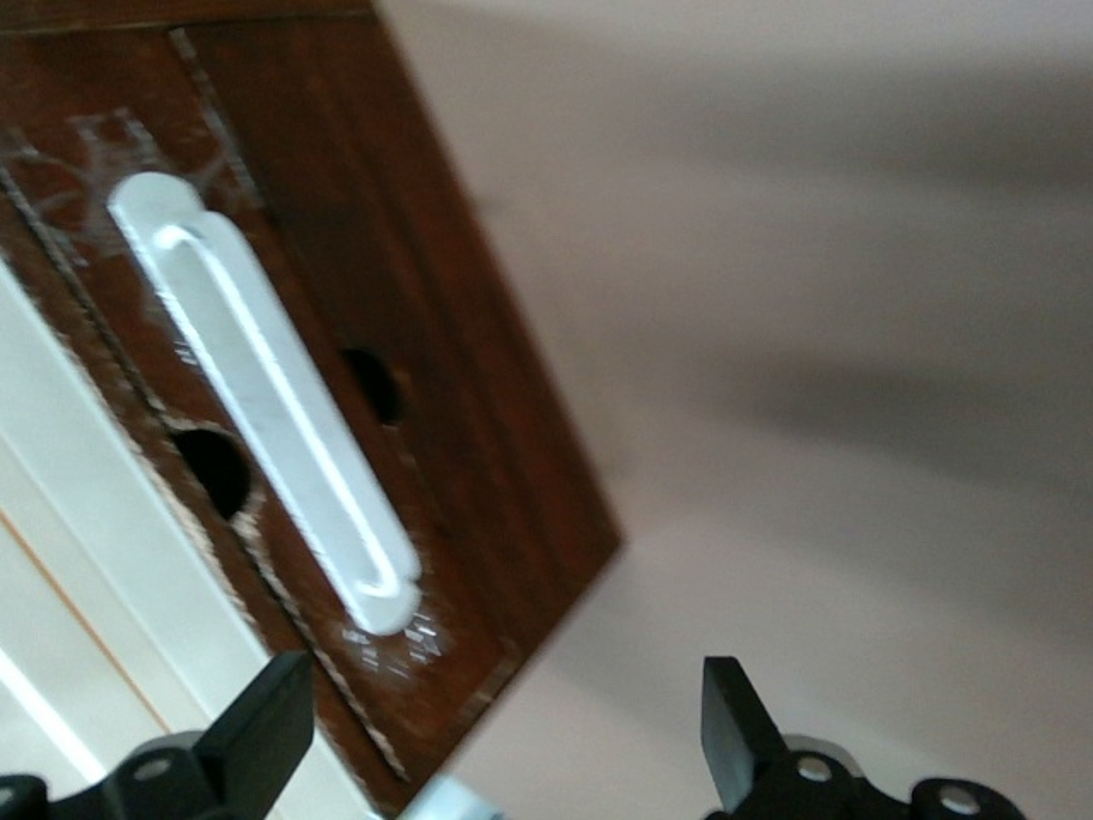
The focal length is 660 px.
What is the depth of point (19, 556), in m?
0.238
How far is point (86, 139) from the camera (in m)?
0.240
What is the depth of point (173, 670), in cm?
26.4
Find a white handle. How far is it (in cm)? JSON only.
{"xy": [207, 274], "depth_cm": 26.0}
